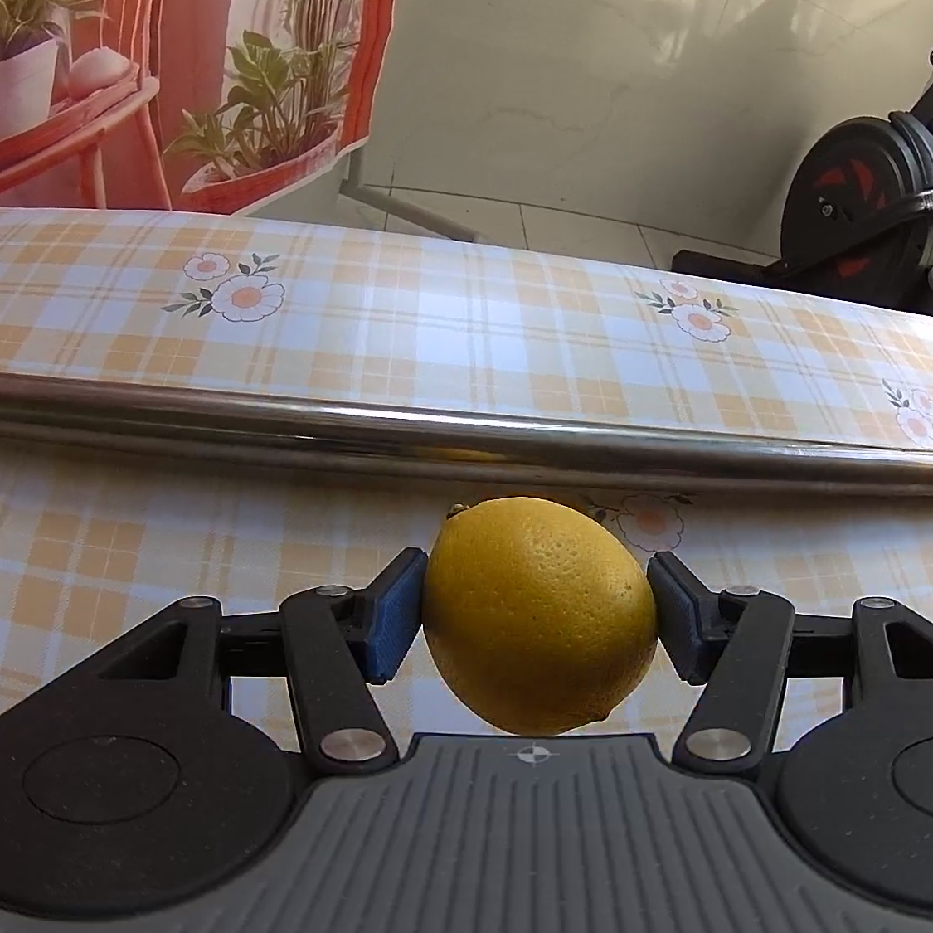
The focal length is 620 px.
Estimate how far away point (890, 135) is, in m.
0.970
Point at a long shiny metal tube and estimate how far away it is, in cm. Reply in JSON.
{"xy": [463, 435], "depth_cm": 23.6}
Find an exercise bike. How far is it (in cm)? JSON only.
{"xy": [878, 186], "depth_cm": 100.7}
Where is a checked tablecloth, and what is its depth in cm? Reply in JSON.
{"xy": [131, 561], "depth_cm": 19.0}
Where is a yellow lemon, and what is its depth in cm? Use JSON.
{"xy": [539, 614], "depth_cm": 11.3}
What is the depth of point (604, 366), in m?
0.328
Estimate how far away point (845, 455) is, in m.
0.286
